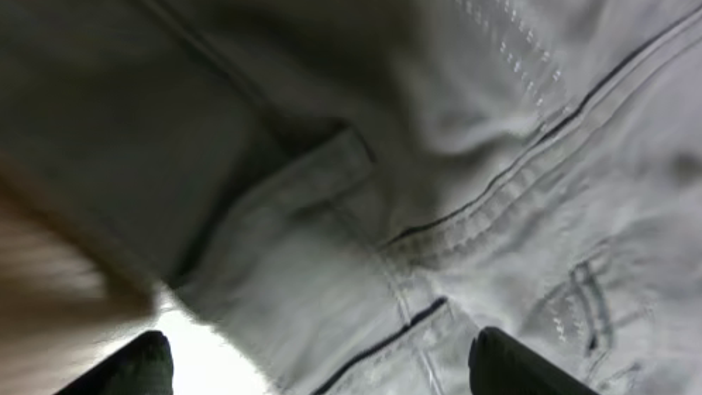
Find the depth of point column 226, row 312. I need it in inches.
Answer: 4.2 inches.
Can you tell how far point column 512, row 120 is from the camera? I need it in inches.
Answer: 5.0 inches from the camera.
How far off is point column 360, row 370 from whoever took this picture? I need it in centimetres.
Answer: Roughly 13.0 centimetres.
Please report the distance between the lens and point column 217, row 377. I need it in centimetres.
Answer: Somewhere near 11.0 centimetres.
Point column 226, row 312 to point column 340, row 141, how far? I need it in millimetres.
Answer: Estimated: 48 millimetres.
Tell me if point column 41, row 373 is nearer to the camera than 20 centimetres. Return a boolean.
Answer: true
